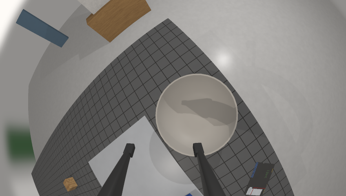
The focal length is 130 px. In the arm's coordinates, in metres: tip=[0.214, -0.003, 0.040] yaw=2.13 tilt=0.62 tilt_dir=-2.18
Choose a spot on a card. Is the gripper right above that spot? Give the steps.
Card: at (259, 179)
Going straight down, the gripper lands at: (183, 134)
Gap right in the picture ~ 0.179 m
Gap up in the picture ~ -0.119 m
Picture right, in the arm's axes = (cos(yaw), sin(yaw)) = (cos(2.13), sin(2.13)) = (-0.531, 0.848)
Picture up, in the arm's axes = (-sin(yaw), cos(yaw)) = (-0.848, -0.531)
Move = gap right * picture right + gap up * picture up = 0.179 * (-0.531, 0.848) + (-0.119) * (-0.848, -0.531) = (0.006, 0.215) m
New position = tip + move = (0.214, -0.003) + (0.006, 0.215) = (0.220, 0.212) m
Distance to move = sqrt(0.006**2 + 0.215**2) = 0.215 m
Lined up (within 0.02 m)? 0.215 >= 0.02, so no
